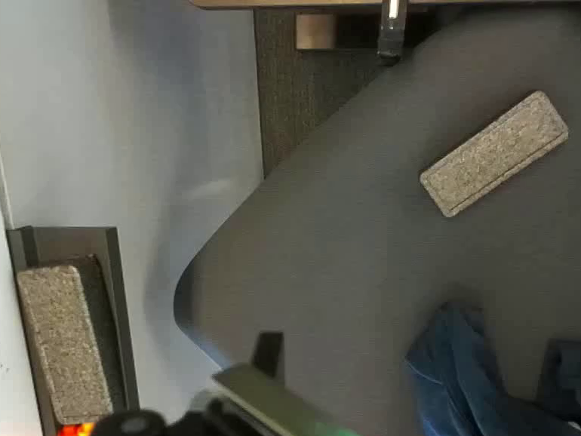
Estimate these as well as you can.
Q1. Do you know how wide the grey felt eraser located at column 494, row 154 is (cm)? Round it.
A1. I'd put it at 5 cm.

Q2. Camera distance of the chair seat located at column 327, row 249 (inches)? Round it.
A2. It's roughly 22 in from the lens.

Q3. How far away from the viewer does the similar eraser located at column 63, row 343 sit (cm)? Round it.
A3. That's 45 cm.

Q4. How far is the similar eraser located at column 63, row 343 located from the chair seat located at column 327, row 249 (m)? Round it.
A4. roughly 0.25 m

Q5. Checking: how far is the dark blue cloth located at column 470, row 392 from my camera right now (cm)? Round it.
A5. About 55 cm.

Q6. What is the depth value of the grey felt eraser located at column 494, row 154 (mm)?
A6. The depth is 507 mm.

